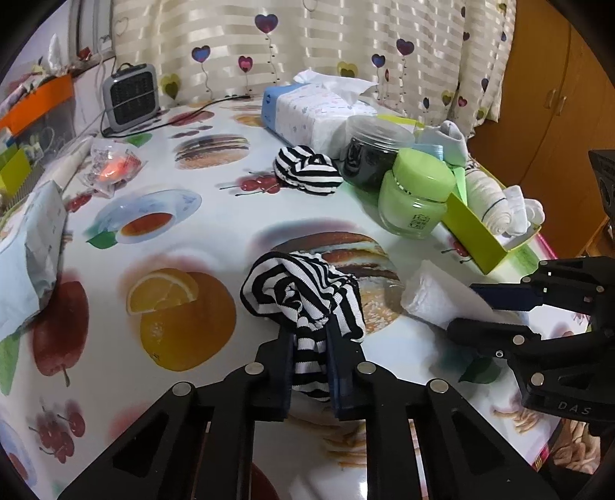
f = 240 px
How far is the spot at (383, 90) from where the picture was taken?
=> 23.1 inches
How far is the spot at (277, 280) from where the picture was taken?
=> 4.6 inches
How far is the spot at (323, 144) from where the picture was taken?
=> 8.9 inches
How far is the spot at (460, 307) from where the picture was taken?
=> 4.5 inches
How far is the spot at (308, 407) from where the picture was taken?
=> 4.0 inches
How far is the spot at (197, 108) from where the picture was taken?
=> 15.1 inches
